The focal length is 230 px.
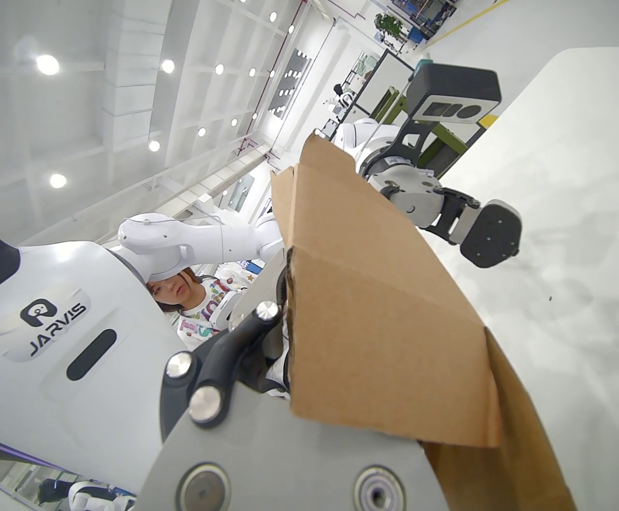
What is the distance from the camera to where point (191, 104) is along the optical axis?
4506 millimetres

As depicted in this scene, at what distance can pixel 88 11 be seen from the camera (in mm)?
2543

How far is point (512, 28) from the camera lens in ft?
4.852

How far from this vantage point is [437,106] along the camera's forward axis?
179mm

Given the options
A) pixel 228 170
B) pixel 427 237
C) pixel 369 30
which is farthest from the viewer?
pixel 228 170

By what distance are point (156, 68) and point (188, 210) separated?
2.696 m

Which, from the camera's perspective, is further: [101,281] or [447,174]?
[447,174]

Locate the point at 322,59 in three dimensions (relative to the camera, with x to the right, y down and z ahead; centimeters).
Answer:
(37.5, -404.1, 493.5)

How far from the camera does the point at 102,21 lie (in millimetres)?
2766

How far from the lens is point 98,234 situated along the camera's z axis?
13.450 ft

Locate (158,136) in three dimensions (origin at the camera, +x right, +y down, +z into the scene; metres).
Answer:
(-2.941, -2.088, 4.433)

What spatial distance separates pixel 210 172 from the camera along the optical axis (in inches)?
231.24

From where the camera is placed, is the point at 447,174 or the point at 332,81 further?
the point at 332,81

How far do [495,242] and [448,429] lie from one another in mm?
190

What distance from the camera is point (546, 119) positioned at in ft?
1.014

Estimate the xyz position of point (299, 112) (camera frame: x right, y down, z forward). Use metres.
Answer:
(-0.168, -3.156, 5.569)

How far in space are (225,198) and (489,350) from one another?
6.355 m

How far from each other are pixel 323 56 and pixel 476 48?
4015mm

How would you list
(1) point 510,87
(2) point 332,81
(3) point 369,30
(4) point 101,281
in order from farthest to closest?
(2) point 332,81, (3) point 369,30, (1) point 510,87, (4) point 101,281

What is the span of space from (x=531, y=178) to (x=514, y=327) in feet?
0.688

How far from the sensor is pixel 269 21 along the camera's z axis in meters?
4.776

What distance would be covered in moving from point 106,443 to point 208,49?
5700 millimetres

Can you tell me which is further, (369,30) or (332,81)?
(332,81)
